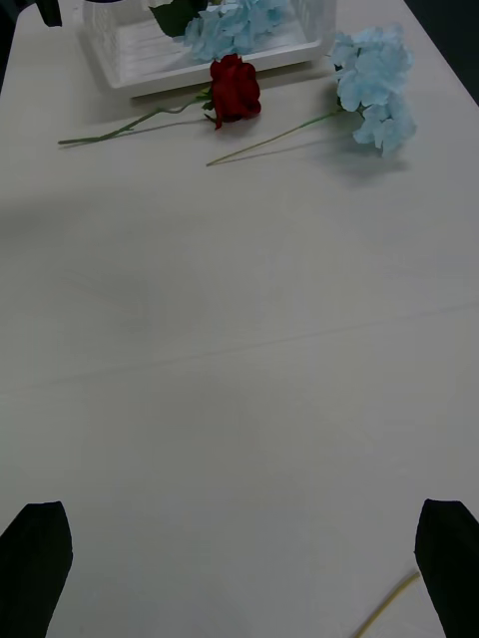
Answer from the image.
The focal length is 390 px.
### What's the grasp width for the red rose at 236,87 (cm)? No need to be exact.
7cm

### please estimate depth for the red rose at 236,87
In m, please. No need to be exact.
0.53m

